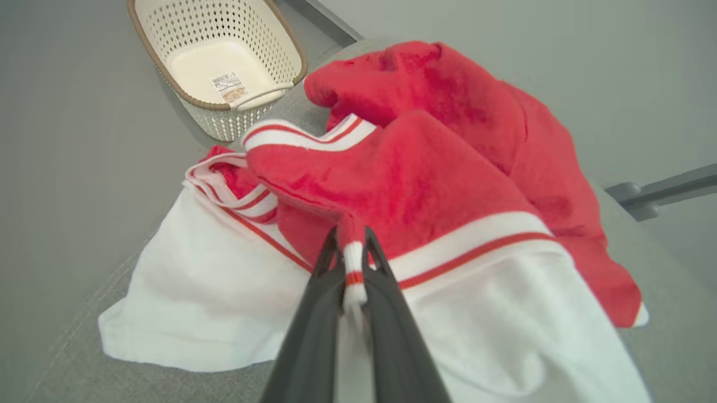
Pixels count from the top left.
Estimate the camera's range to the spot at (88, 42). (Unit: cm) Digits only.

47.7

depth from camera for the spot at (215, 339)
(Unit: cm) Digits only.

14.9

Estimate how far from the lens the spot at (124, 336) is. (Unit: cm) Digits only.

14.6

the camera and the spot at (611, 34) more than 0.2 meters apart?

yes

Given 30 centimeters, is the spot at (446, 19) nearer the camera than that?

no

